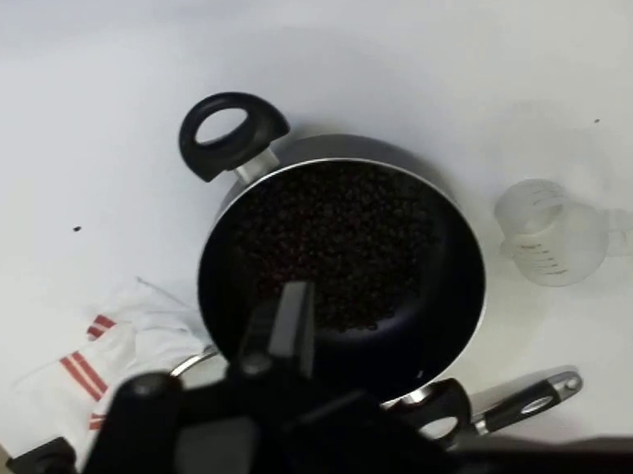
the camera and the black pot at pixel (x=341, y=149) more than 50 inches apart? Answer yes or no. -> no
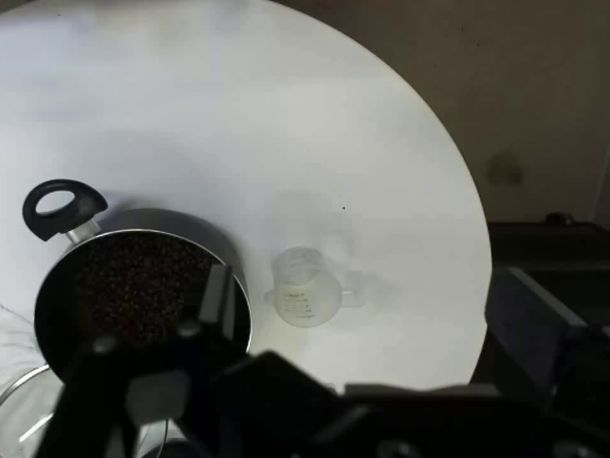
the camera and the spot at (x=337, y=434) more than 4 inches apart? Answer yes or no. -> no
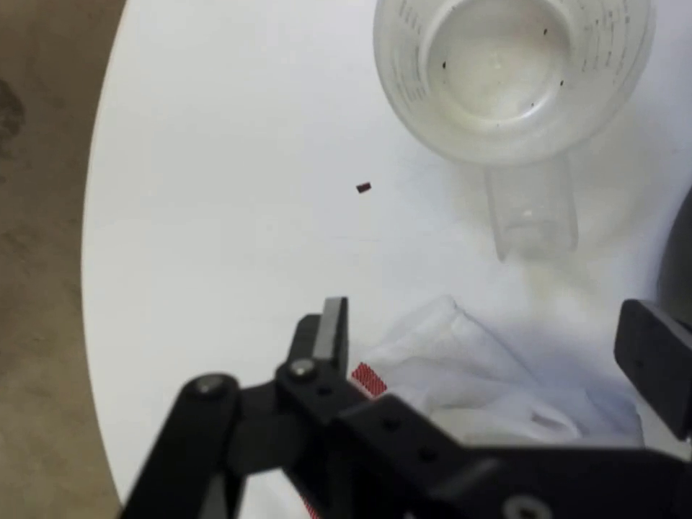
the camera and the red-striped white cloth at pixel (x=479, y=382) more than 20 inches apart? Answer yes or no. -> no
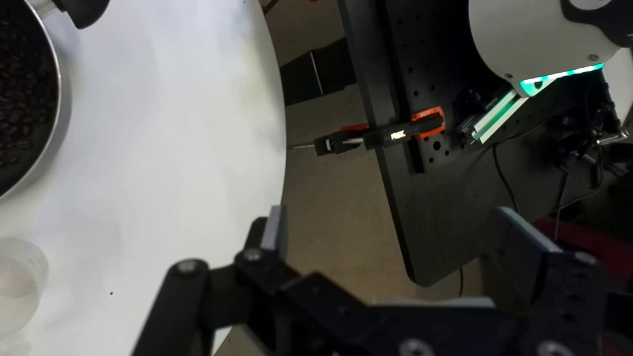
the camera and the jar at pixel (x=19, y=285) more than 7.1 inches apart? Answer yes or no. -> yes
